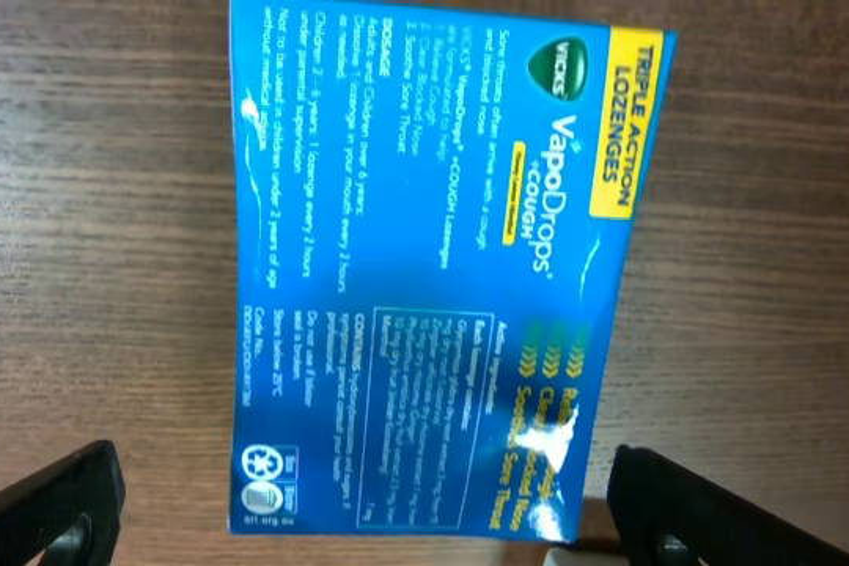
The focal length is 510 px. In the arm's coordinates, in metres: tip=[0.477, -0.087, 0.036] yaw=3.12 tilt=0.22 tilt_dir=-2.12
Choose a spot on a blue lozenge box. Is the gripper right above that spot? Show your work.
Blue lozenge box: at (430, 283)
Going straight down, the gripper lands at: (371, 431)
Error right in the picture ≈ 0.011 m
Error up in the picture ≈ 0.032 m
Picture right, in the arm's axes = (cos(yaw), sin(yaw)) = (cos(3.12), sin(3.12)) = (-1.000, 0.022)
Picture up, in the arm's axes = (-sin(yaw), cos(yaw)) = (-0.022, -1.000)
Move = error right * picture right + error up * picture up = 0.011 * (-1.000, 0.022) + 0.032 * (-0.022, -1.000) = (-0.012, -0.032) m
New position = tip + move = (0.477, -0.087) + (-0.012, -0.032) = (0.465, -0.119) m
Distance to move = sqrt((-0.012)^2 + (-0.032)^2) = 0.034 m
Lined up (within 0.02 m)? 0.034 >= 0.02, so no
